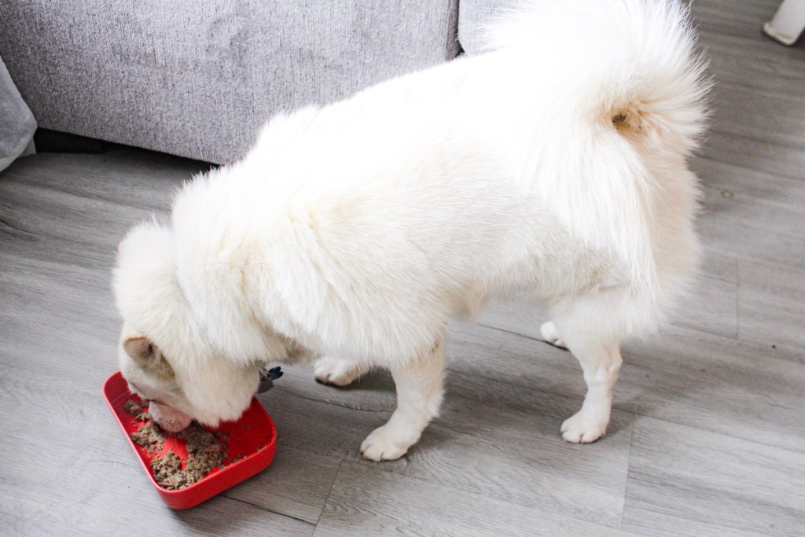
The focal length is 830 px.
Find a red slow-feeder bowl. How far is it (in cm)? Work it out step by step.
Pixel: (219, 479)
Endpoints: (114, 416), (270, 463)
Span in the image = √((270 − 114)² + (463 − 416)²) = 163 px
Actual span ≈ 20.0 cm
Depth = focal length × actual span ÷ span in the image = 830 × 20.0 ÷ 163 = 101.8 cm
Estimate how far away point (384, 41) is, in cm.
113.8
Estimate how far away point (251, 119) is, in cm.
127.2
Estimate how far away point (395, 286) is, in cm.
83.3
